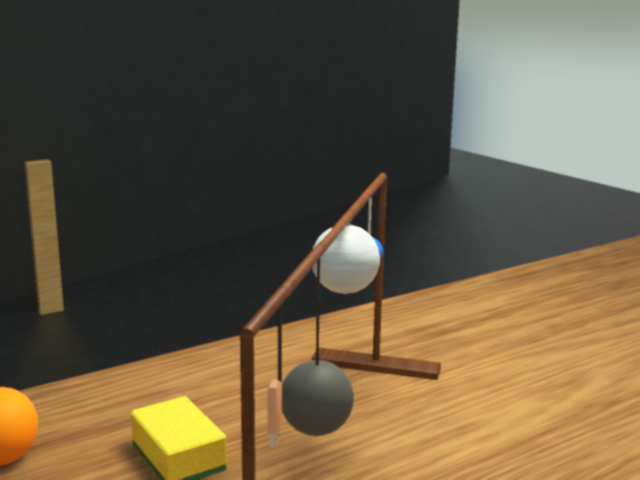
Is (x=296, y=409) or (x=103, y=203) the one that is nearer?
(x=296, y=409)

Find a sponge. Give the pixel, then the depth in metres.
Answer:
[178,440], 0.794 metres

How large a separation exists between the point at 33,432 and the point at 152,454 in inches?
4.76

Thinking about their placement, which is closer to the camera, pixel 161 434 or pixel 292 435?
pixel 161 434

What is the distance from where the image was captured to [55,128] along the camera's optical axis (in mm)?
3415

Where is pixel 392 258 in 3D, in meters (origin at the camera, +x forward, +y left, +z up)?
(4.009, -0.353, -0.090)

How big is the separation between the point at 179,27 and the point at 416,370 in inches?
121.67

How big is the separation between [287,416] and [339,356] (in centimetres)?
32.5

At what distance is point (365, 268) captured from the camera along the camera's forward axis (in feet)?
2.56

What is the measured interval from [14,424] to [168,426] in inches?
5.75

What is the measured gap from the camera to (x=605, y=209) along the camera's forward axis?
4.95 meters

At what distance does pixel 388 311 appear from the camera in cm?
121.8

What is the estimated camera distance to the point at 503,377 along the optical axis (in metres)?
1.02

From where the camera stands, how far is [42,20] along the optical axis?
3.27 metres

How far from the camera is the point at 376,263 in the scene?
79.3 cm

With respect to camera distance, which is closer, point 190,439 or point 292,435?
point 190,439

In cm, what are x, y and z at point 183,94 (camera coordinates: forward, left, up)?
(387.9, 64.3, 68.5)

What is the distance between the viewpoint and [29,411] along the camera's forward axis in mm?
814
